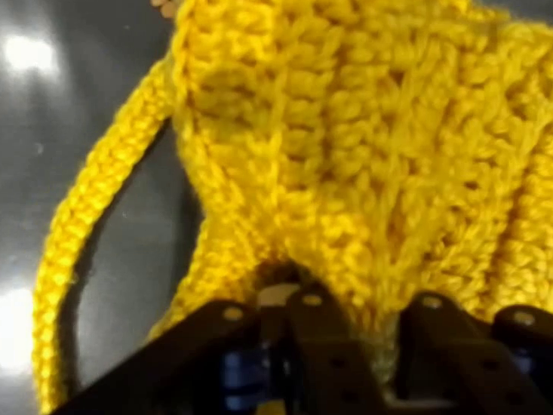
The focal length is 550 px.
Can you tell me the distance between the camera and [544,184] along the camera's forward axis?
0.487 ft

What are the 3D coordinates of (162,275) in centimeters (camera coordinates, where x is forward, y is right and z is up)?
(17.3, -3.6, -2.1)

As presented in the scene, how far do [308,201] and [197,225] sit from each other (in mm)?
59

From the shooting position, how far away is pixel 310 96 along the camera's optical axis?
0.126 metres

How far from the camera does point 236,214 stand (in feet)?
0.445

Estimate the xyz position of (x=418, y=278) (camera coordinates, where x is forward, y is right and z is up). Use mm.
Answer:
(134, 34, -17)

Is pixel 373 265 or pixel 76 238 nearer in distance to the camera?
pixel 373 265

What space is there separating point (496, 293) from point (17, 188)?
0.143 meters

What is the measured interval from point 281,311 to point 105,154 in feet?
0.250

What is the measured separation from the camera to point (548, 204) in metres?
0.148

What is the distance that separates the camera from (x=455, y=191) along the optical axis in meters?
0.138

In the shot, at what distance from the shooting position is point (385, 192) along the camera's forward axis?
5.00 inches

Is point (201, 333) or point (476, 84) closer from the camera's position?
point (201, 333)

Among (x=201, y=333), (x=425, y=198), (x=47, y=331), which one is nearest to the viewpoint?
(x=201, y=333)

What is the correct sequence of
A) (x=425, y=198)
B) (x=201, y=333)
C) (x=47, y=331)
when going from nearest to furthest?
1. (x=201, y=333)
2. (x=425, y=198)
3. (x=47, y=331)

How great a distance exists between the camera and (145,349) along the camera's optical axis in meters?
0.106

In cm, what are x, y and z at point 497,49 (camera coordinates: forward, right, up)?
(13.5, 5.2, 3.7)

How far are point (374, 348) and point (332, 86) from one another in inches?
2.37

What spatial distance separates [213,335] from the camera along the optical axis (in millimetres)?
111

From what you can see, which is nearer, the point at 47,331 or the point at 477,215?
the point at 477,215

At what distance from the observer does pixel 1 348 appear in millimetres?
168
